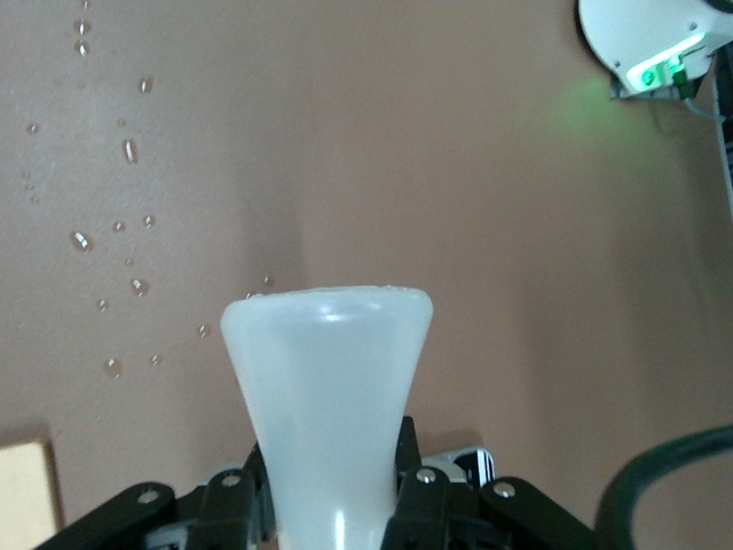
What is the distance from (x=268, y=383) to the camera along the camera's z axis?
13.2 cm

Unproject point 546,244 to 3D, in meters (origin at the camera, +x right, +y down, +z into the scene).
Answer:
(0.197, -0.036, 0.489)

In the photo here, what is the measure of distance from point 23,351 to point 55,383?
0.031 meters

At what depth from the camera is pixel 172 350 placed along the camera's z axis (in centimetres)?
34.4

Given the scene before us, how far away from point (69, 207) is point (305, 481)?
304 mm

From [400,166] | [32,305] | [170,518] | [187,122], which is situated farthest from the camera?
[400,166]

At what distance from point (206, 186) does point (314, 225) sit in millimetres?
94

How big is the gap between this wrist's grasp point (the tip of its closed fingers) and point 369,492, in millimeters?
40

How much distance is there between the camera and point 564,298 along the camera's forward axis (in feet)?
1.617

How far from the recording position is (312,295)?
5.20 inches

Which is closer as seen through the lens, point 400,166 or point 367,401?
point 367,401

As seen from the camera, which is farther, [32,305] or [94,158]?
[94,158]

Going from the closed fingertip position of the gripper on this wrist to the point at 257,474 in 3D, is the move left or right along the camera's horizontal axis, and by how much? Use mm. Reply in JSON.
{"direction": "left", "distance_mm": 20}

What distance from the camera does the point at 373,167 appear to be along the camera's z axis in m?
0.418

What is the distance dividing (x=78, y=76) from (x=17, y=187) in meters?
0.095

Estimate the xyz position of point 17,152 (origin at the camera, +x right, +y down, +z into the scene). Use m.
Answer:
(-0.252, -0.089, 0.315)

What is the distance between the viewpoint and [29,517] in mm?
289

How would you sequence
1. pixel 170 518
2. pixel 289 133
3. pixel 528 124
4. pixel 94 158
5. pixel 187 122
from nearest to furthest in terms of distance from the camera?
pixel 170 518
pixel 94 158
pixel 187 122
pixel 289 133
pixel 528 124

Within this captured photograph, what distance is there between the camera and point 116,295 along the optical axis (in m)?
0.332

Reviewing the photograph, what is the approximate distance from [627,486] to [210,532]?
15.0 centimetres

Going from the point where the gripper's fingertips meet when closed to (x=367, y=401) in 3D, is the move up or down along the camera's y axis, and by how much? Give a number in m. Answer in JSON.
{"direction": "up", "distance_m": 0.023}

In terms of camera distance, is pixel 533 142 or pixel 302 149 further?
pixel 533 142

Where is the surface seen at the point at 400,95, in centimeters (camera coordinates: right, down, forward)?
(3.1, -17.8, 43.4)

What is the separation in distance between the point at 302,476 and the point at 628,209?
553mm

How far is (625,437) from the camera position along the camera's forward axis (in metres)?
0.514

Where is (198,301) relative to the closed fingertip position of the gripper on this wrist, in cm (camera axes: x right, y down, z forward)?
(-12.5, -4.0, 19.0)

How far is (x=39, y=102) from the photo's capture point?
1.055ft
